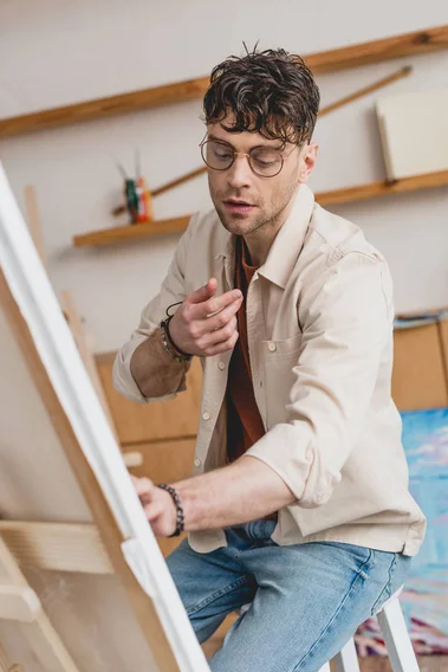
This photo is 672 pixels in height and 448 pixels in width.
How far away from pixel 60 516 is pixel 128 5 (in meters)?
3.04

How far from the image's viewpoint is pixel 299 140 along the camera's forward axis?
155 cm

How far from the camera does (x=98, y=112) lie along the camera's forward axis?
3613 millimetres

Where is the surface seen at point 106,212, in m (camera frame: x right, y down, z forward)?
(-0.48, -0.51, 3.78)

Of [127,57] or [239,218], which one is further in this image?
[127,57]

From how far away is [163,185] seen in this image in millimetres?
3690

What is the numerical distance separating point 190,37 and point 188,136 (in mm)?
381

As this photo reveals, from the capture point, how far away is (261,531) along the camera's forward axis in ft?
5.13

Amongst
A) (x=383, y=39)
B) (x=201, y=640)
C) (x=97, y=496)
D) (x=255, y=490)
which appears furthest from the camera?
(x=383, y=39)

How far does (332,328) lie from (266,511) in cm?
33

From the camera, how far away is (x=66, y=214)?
382 centimetres

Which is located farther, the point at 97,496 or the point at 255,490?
the point at 255,490

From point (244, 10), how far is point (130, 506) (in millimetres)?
3017

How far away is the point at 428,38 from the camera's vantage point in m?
3.29

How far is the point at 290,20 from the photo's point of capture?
3.47m

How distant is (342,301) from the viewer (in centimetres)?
137

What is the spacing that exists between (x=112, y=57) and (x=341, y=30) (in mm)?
918

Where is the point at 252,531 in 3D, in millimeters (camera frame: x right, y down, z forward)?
(49, 338, 1576)

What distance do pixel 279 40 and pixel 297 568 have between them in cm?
256

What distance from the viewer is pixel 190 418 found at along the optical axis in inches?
136

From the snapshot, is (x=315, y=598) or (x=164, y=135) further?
(x=164, y=135)

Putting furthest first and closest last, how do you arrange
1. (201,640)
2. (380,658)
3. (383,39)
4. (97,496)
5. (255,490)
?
(383,39), (380,658), (201,640), (255,490), (97,496)

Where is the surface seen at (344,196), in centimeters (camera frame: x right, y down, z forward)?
(45, -52, 341)
